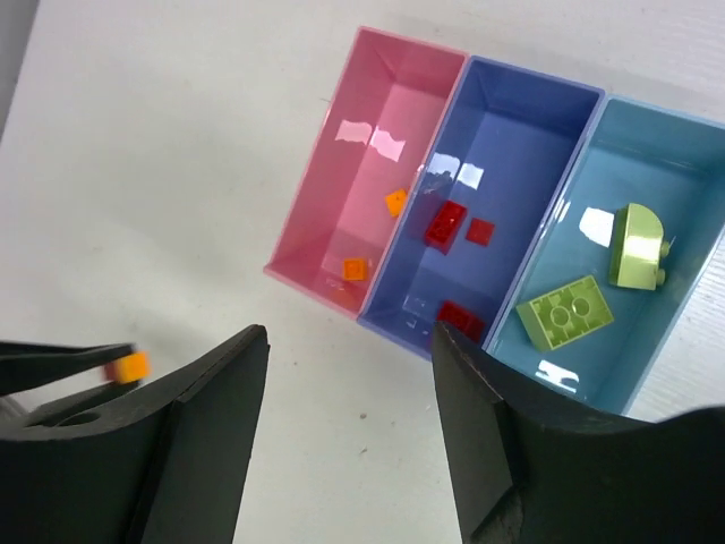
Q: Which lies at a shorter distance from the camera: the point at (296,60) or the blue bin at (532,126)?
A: Closer: the blue bin at (532,126)
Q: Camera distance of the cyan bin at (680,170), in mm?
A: I'd say 267 mm.
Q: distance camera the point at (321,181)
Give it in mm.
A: It's about 305 mm away.
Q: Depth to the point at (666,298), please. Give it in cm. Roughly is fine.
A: That's 24 cm.
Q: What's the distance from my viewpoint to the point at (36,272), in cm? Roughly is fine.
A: The point at (36,272) sits about 50 cm away.
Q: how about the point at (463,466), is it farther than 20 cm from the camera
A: No.
